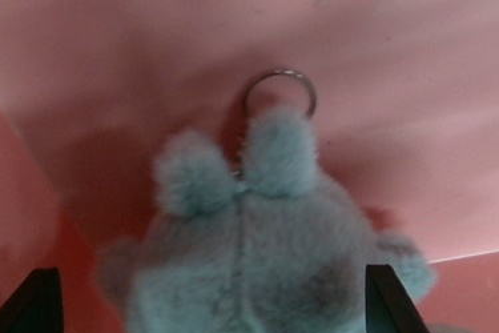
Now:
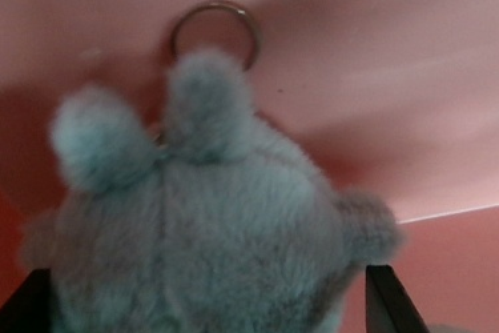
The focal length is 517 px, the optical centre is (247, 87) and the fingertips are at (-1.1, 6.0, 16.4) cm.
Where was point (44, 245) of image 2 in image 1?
[121, 266]
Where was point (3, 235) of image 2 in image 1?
[75, 259]
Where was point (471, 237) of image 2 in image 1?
[491, 276]
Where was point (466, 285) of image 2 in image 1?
[489, 318]
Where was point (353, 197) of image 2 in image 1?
[390, 238]
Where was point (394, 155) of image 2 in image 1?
[424, 200]
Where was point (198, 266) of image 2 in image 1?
[270, 281]
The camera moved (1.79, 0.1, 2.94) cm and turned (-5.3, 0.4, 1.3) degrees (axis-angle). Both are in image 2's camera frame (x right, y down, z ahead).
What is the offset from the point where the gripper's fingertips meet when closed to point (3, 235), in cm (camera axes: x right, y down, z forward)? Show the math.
In image 1: (75, 259)
Lens distortion: small
With the camera's turn undone = (75, 259) rotated by (5.3, -0.4, -1.3) degrees = (79, 211)
Disparity in x = 79 − 3 = 76 px
Pixels from centre = 79 − 247 = -168 px
Depth = (focal length × move right − pixels from centre × move ahead) / disparity = (517 × 1.79 − (-168) × 2.94) / 76 = (925.43 − (-493.92)) / 76 = 1419.35 / 76 = 18.7 cm
Right of the camera = (x − centre x) × depth / focal length = (3 − 247) × 18.7 / 517 = -8.8 cm
Down from the camera = (y − centre y) × depth / focal length = (235 − 87) × 18.7 / 517 = 5.4 cm
Offset = (right, down, depth) − fingertips = (-8.8, 5.4, 18.7) − (-1.1, 6.0, 16.4) = (-7.7, -0.6, 2.3) cm
Between the fingers? no
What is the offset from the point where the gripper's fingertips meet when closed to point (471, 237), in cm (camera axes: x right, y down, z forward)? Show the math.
In image 1: (491, 276)
Lens distortion: small
With the camera's turn undone = (491, 276) rotated by (5.3, -0.4, -1.3) degrees = (483, 218)
Disparity in y = 218 − 237 = -19 px
Pixels from centre = 218 − 87 = 131 px
Depth = (focal length × move down − pixels from centre × move ahead) / disparity = (517 × 0.1 − 131 × 2.94) / (-19) = (51.7 − 385.14) / (-19) = -333.44 / (-19) = 17.5 cm
Right of the camera = (x − centre x) × depth / focal length = (471 − 247) × 17.5 / 517 = 7.6 cm
Down from the camera = (y − centre y) × depth / focal length = (237 − 87) × 17.5 / 517 = 5.1 cm
Offset = (right, down, depth) − fingertips = (7.6, 5.1, 17.5) − (-1.1, 6.0, 16.4) = (8.7, -0.9, 1.1) cm
Between the fingers? no
